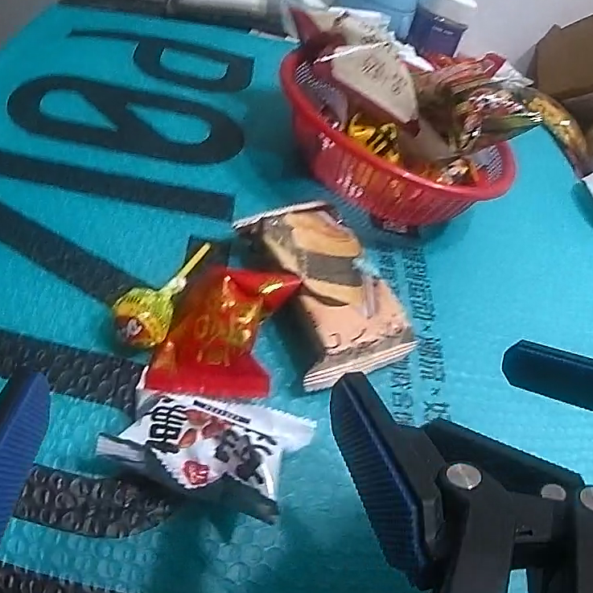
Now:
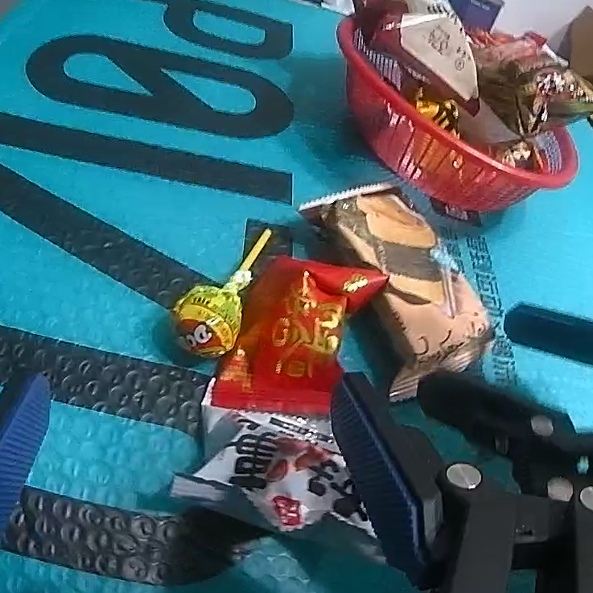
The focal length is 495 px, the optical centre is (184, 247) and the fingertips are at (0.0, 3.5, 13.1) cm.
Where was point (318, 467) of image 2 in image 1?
[221, 436]
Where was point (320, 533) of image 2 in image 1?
[227, 496]
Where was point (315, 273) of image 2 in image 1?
[236, 278]
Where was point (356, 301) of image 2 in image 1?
[272, 301]
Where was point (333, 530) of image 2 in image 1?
[235, 492]
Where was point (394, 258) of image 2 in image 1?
[317, 266]
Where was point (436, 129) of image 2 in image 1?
[365, 150]
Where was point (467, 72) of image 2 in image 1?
[404, 96]
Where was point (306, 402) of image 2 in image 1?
[225, 387]
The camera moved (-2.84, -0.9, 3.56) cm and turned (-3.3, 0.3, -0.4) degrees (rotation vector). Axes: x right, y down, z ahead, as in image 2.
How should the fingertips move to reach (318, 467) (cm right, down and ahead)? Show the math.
In image 1: (221, 436)
Lens distortion: too large to triangulate
Estimated depth: about 13.5 cm
Right of the camera: about 4.1 cm
Down from the camera: about 6.7 cm
Offset = (right, down, depth) - fingertips = (4.1, 6.7, 13.5) - (0.0, 3.5, 13.1) = (4.1, 3.2, 0.4) cm
Between the fingers? no
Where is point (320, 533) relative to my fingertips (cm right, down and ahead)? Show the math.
In image 1: (227, 496)
Lens distortion: too large to triangulate
Estimated depth: about 12.9 cm
Right of the camera: about 4.2 cm
Down from the camera: about 8.8 cm
Offset = (right, down, depth) - fingertips = (4.2, 8.8, 12.9) - (0.0, 3.5, 13.1) = (4.2, 5.3, -0.2) cm
Between the fingers? no
